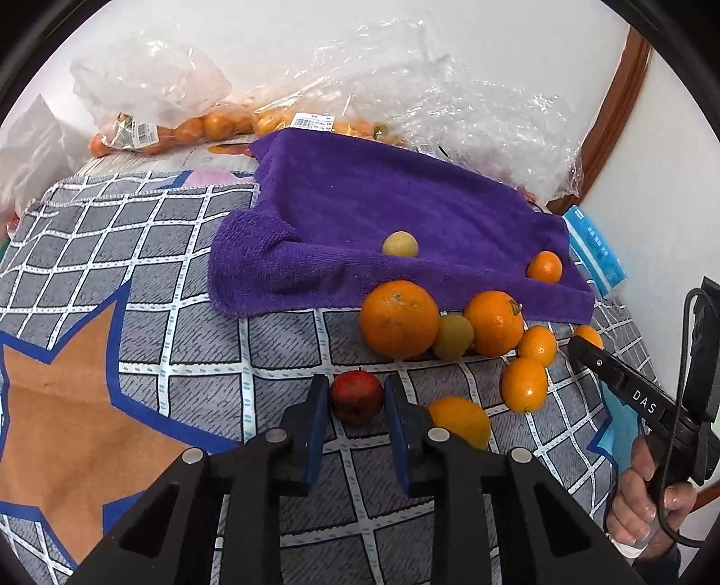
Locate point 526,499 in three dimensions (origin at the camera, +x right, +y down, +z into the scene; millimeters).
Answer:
(41, 44, 45)

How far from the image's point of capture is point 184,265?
0.143 m

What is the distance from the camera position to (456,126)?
11.45 inches

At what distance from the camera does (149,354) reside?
0.105 meters

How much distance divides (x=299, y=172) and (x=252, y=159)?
0.271 ft

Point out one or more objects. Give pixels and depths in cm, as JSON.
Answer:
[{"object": "small red fruit", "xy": [357, 396], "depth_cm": 11.1}, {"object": "checked cloth", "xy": [157, 251], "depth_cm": 14.4}, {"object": "green fruit", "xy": [453, 336], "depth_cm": 14.6}, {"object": "towel", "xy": [383, 202], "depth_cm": 24.2}, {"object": "yellow-green fruit", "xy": [400, 244], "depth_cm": 17.6}, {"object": "small orange", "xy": [545, 266], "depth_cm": 21.7}]

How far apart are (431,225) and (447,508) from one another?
0.235 metres

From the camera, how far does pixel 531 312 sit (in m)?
0.197

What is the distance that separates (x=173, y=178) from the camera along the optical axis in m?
0.193

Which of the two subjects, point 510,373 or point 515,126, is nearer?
point 510,373

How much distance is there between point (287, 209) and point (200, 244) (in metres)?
0.062

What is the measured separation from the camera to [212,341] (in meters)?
0.120

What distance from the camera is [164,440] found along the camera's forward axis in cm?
8.7

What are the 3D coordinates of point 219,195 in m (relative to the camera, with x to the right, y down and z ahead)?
(-0.110, -0.095, 0.191)

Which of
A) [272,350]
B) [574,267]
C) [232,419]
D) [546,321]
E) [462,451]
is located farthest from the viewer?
[574,267]

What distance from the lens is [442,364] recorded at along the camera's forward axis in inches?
6.09

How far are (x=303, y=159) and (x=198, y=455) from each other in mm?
244

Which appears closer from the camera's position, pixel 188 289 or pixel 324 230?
pixel 188 289
